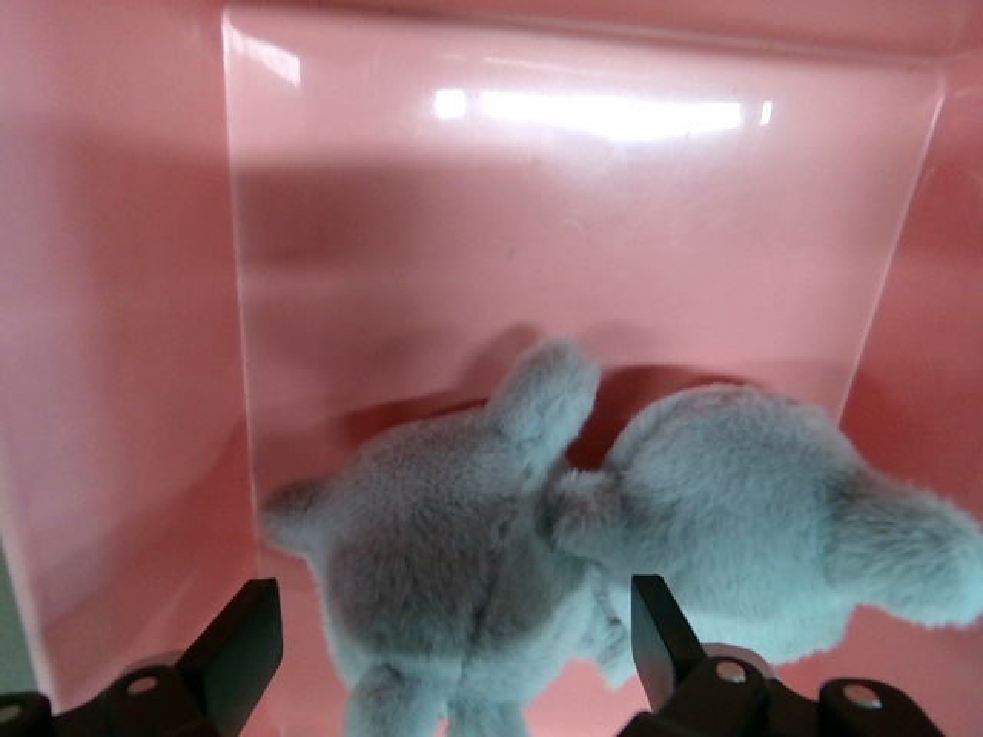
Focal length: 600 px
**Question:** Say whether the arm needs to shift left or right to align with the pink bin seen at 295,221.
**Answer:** left

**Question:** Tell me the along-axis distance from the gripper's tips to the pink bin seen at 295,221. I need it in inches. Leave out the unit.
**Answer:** 1.4

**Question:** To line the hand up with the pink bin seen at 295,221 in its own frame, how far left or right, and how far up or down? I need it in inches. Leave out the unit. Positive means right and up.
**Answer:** [-2.0, 4.1]

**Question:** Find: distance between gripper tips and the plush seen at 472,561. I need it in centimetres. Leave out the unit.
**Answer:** 1.2

